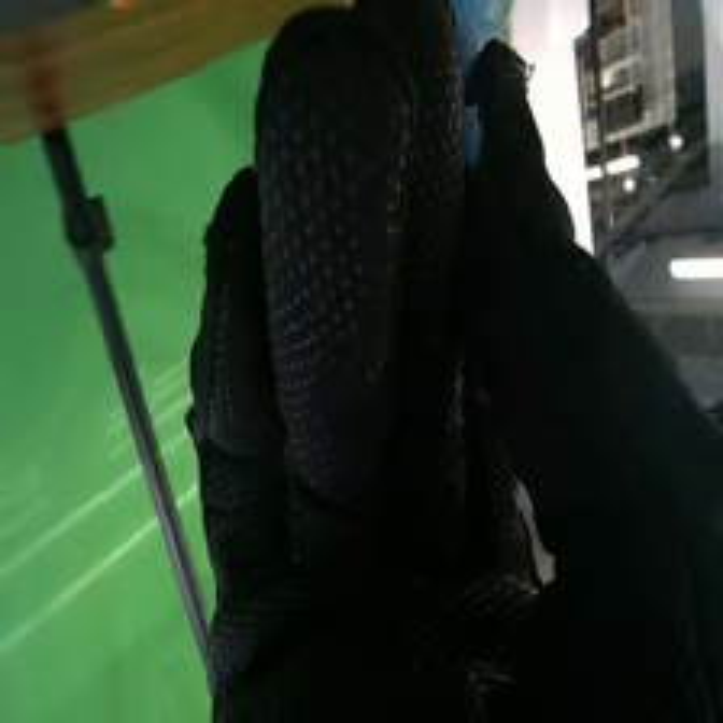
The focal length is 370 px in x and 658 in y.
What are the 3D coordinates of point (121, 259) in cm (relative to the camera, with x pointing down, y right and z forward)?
(-15.8, -69.2, 102.6)

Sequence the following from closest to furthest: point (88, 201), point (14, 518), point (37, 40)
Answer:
point (37, 40), point (88, 201), point (14, 518)

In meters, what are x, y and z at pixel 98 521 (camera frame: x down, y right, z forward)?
(0.271, -0.791, 1.072)

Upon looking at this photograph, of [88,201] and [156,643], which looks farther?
[156,643]

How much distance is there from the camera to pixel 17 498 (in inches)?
39.12

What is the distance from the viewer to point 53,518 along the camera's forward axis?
1029mm

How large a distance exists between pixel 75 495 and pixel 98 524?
0.249 feet

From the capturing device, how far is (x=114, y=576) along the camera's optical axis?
1097mm

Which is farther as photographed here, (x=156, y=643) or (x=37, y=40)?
(x=156, y=643)

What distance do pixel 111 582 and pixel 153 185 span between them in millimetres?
684

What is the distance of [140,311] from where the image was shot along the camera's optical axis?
1056 mm

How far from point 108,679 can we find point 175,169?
0.901 meters

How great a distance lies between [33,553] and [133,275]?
514mm

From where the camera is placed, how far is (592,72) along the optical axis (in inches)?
134.55

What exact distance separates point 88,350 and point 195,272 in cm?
31.6

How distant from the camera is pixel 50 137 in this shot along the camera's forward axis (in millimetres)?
340

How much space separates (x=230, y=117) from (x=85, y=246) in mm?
915

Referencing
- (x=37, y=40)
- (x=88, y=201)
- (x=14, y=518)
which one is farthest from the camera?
(x=14, y=518)

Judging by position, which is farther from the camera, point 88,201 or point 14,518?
point 14,518

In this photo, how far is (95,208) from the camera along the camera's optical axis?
36.3 cm

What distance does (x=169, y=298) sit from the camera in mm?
1095

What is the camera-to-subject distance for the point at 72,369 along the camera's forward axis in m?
1.031

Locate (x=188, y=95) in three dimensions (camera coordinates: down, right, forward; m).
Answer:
(-0.455, -0.540, 1.109)
